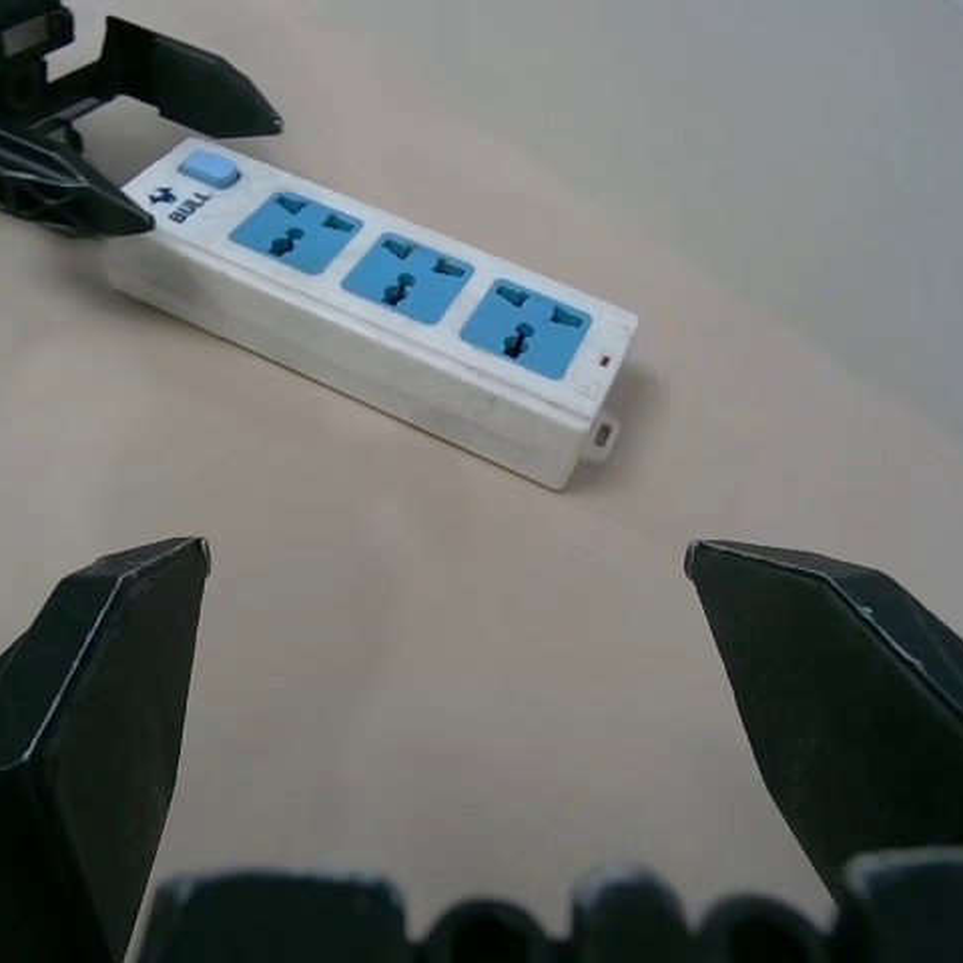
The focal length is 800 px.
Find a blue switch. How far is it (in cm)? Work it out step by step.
Location: (211, 169)
Edges: (187, 158), (239, 180)
Size in pixels = sqrt((239 - 187)**2 + (180 - 158)**2) = 56 px
Real size ~ 2.0 cm
Distance = focal length * real size / size in pixels = 800 * 2.0 / 56 = 28.6 cm
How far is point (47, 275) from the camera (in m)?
0.28
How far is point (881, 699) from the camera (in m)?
0.07
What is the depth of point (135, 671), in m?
0.07
